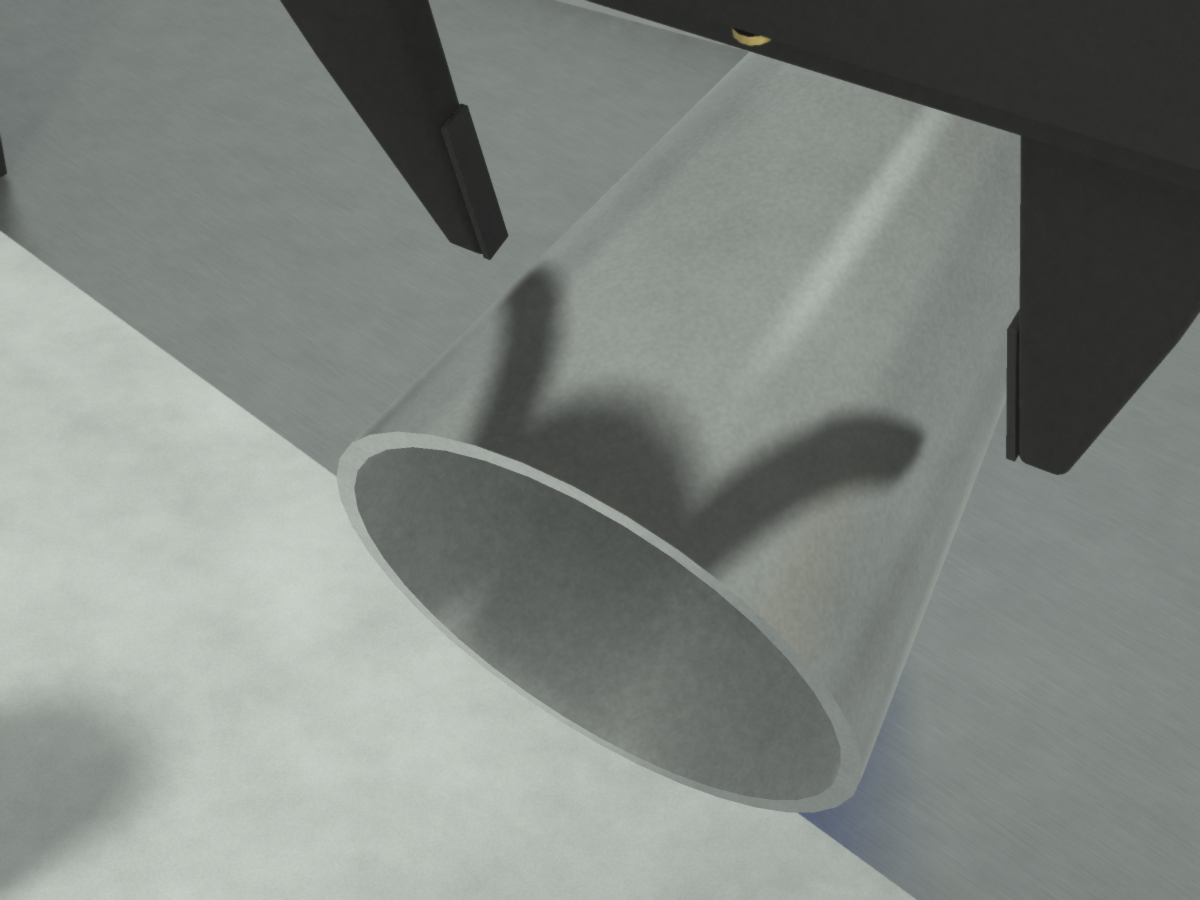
Of the two, the surface at <558, 226> and the cup located at <724, 428>, the farther is the surface at <558, 226>.
The z-distance from the camera to the surface at <48, 691> is 65.8 cm.
Seen from the camera, the surface at <1043, 215> lies at a depth of 21.4 cm.
The distance between the lens and the surface at <975, 104> is 19.7 cm.
